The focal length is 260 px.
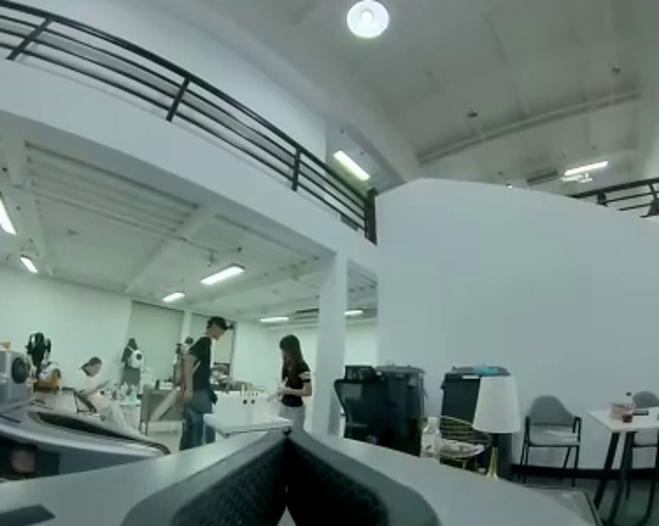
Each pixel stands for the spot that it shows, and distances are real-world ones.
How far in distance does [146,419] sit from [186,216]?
2903mm

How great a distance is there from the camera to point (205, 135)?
2.34 meters

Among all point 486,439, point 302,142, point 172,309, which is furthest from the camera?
point 172,309

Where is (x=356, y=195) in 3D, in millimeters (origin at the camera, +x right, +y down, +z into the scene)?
(418, -1020, 4045)

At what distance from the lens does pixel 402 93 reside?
495.3 centimetres

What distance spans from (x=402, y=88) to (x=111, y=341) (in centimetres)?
820.1

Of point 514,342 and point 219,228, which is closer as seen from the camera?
point 514,342

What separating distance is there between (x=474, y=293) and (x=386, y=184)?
4.51 meters

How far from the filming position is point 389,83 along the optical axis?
4.75m

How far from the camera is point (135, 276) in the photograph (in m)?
4.44

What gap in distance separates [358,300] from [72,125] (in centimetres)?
516.9

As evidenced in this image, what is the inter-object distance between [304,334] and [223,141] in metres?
5.27

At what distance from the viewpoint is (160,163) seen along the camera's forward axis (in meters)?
1.70

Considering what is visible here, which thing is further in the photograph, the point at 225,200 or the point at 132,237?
the point at 132,237

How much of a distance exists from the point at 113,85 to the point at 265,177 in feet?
5.28

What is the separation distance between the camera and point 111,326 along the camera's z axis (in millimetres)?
4736

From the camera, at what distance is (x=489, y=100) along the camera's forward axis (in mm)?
4770

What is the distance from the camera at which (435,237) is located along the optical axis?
3369 mm

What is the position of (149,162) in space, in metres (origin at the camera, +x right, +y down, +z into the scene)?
(-1.271, -0.783, 1.641)

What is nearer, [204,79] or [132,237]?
[204,79]

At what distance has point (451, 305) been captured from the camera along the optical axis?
2.94m

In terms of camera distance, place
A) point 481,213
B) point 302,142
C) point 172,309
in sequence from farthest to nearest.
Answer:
1. point 172,309
2. point 302,142
3. point 481,213

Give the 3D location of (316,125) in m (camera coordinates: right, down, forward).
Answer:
(-0.158, -2.135, 3.972)
